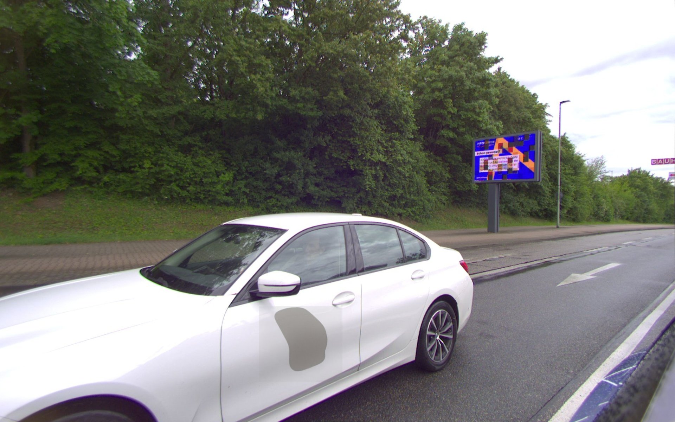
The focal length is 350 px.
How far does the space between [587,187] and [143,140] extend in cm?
5060

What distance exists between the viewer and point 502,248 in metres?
14.0

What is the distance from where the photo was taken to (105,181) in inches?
604

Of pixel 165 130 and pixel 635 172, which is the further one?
pixel 635 172

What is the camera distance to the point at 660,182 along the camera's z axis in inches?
2797

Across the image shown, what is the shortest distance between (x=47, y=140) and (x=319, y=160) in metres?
11.4

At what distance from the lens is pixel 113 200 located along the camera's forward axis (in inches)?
576

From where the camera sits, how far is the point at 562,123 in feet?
95.3

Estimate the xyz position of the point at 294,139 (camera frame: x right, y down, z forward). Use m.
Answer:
(-1.93, -3.27, 17.57)

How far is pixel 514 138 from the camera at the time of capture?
20.5m

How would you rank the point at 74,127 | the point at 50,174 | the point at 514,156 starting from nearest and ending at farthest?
the point at 50,174, the point at 74,127, the point at 514,156

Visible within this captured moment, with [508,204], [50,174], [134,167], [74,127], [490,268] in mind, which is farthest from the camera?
[508,204]

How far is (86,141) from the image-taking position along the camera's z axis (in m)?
13.7

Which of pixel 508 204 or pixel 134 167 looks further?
pixel 508 204

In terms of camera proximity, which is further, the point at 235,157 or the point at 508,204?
the point at 508,204

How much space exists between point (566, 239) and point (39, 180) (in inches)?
972

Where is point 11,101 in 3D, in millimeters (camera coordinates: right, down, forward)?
(-12836, -4066, 13926)

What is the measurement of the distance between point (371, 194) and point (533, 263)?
39.9 ft

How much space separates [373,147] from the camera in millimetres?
18060

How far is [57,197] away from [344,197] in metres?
13.3

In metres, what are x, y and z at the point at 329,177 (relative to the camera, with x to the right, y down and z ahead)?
(-0.18, -1.73, 21.01)

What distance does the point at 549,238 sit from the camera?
18.8 meters

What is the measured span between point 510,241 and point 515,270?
8.13 meters
